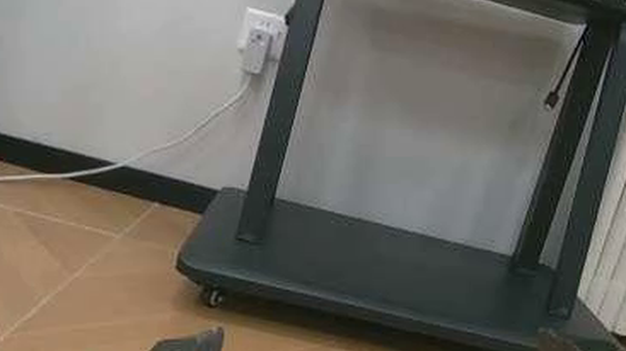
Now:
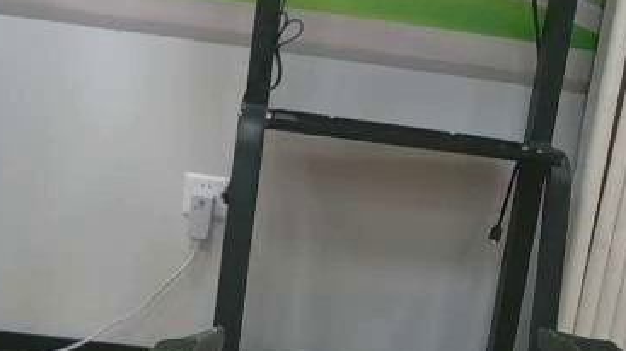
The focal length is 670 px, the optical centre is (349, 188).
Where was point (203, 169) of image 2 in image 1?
[264, 6]
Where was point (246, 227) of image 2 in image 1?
[307, 41]
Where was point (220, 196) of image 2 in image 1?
[278, 35]
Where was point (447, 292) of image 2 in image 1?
[490, 166]
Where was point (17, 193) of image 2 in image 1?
[79, 7]
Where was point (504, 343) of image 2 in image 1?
[542, 216]
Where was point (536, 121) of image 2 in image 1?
out of view
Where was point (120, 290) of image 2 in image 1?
[166, 120]
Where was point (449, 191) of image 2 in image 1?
[507, 62]
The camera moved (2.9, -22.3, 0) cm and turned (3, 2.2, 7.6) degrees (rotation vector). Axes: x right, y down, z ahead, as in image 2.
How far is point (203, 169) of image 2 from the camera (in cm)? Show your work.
In image 1: (264, 6)
Lens distortion: small
With the camera's turn undone = (264, 6) rotated by (-3, -2.2, -7.6) degrees = (218, 56)
Parallax in y = 56 − 169 = -113 px
Pixels from centre = 56 − 188 = -132 px
Depth = (focal length × move down − pixels from centre × move ahead) ÷ parallax = (670 × (-22.3) − (-132) × 0) ÷ (-113) = (-14941 − 0) ÷ (-113) = -14941 ÷ (-113) = 132.2 cm
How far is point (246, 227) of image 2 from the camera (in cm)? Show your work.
In image 1: (307, 41)
Lens distortion: small
With the camera's turn undone = (307, 41) rotated by (-3, -2.2, -7.6) degrees = (265, 85)
Parallax in y = 85 − 227 = -142 px
Pixels from centre = 85 − 188 = -103 px
Depth = (focal length × move down − pixels from centre × move ahead) ÷ parallax = (670 × (-22.3) − (-103) × 0) ÷ (-142) = (-14941 − 0) ÷ (-142) = -14941 ÷ (-142) = 105.2 cm
